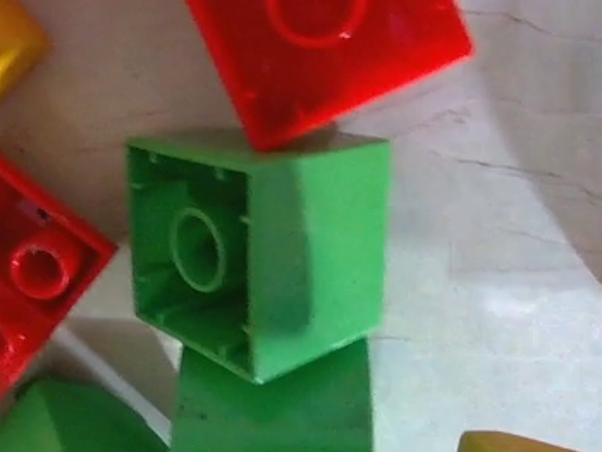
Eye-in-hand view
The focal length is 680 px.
In this picture, how far from the camera is the spot at (x=418, y=45) (cm)? Digits only.
9.1
what is distance between the spot at (x=226, y=318) and the spot at (x=76, y=28)
[cm] Digits only.
5.5
Is the spot at (x=76, y=28) out past 6 cm from the camera?
Yes
In the actual world, the spot at (x=401, y=97) is how far from the spot at (x=418, y=45) (cm)? Digits only.
2.5
How long would a straight line from the spot at (x=231, y=195) to the spot at (x=248, y=375) be (cm)? Digits only.
2.6
How far does the spot at (x=356, y=308) lie from the point of view of this shot (cm)? Digits only.
10.7
